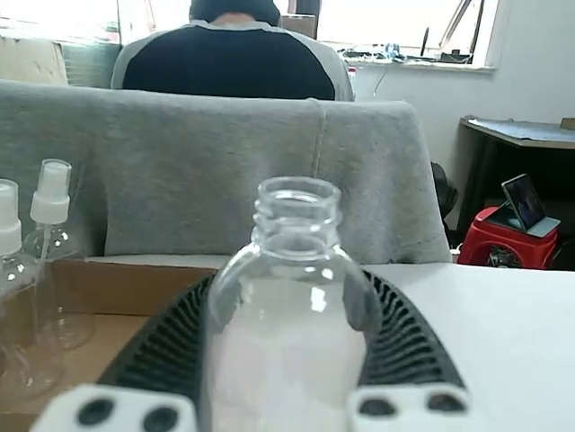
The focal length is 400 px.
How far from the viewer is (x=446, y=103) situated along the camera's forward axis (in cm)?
206.2

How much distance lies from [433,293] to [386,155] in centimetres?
16.2

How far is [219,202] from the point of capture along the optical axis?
0.448 meters

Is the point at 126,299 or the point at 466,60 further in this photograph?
the point at 466,60

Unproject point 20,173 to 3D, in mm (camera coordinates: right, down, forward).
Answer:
(-275, -43, 406)

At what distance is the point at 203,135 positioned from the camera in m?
0.419

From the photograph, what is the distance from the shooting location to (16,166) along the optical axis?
0.403 metres

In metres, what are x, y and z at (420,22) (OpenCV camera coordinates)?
(0.609, -0.941, 1.982)

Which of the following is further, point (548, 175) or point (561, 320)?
point (548, 175)

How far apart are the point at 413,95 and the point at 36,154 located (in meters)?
1.917

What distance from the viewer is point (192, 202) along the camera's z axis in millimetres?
443

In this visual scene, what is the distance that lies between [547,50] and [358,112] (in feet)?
6.864

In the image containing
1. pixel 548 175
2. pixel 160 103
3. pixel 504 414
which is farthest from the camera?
pixel 548 175

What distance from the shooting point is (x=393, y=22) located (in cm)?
197.3

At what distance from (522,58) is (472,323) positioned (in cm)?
209.0

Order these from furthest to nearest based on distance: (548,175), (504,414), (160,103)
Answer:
(548,175) → (160,103) → (504,414)

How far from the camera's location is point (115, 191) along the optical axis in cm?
42.2

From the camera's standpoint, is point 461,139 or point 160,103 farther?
point 461,139

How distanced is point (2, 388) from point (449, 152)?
2.180 m

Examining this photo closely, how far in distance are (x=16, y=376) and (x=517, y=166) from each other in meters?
1.855

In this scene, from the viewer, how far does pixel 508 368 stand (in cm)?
33.3

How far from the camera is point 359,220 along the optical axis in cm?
48.2

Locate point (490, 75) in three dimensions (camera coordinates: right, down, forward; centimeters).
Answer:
(97.5, -70.5, 203.5)
